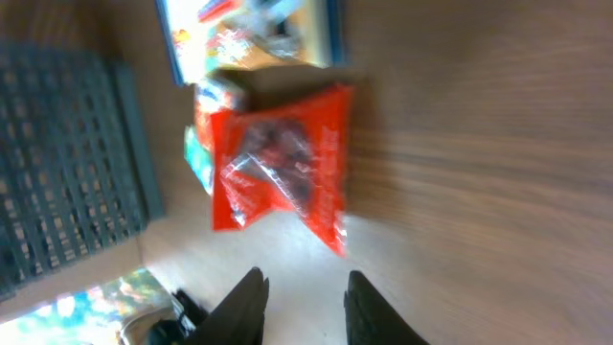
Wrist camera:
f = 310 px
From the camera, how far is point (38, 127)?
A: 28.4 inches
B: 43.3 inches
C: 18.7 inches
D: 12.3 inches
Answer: C
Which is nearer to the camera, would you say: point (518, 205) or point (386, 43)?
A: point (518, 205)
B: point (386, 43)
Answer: A
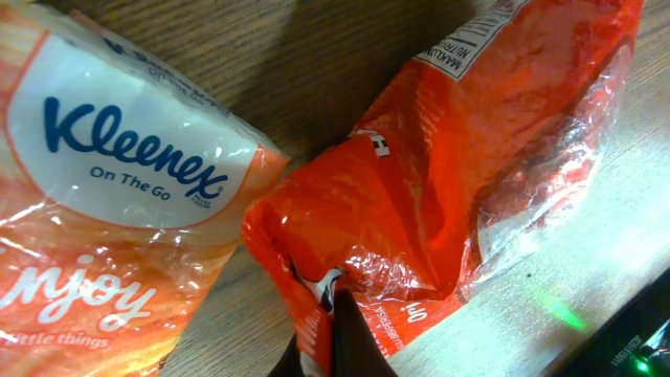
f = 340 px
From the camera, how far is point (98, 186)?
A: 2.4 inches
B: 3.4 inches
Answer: A
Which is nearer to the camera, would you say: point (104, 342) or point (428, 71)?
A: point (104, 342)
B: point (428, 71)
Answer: A
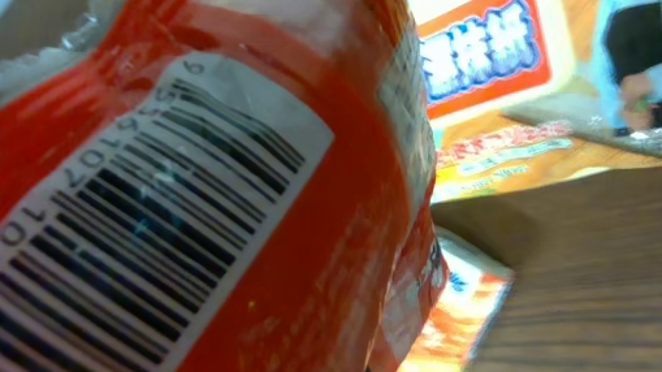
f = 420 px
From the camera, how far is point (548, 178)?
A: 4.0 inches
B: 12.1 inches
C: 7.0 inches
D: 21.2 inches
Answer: C
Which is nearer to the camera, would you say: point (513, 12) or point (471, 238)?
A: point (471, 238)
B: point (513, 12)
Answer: B
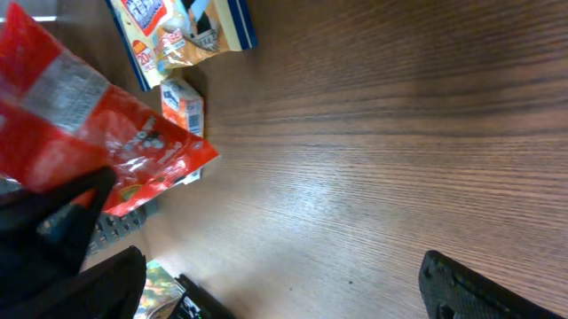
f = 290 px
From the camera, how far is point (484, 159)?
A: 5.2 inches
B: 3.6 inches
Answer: A
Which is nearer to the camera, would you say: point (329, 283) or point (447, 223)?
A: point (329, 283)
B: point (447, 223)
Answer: B
